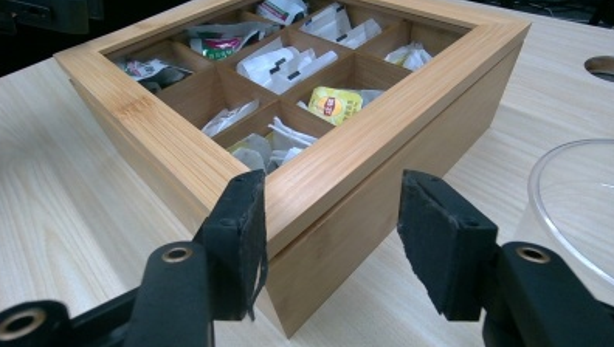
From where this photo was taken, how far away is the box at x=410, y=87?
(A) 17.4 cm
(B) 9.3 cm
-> A
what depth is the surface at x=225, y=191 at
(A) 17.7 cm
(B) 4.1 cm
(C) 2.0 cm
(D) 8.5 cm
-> D
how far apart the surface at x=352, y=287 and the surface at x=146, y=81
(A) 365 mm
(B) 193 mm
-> B
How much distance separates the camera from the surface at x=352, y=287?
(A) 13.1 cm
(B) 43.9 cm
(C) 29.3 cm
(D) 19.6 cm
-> D
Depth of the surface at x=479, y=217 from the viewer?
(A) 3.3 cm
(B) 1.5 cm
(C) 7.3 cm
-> C
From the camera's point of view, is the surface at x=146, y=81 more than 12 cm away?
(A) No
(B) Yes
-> B
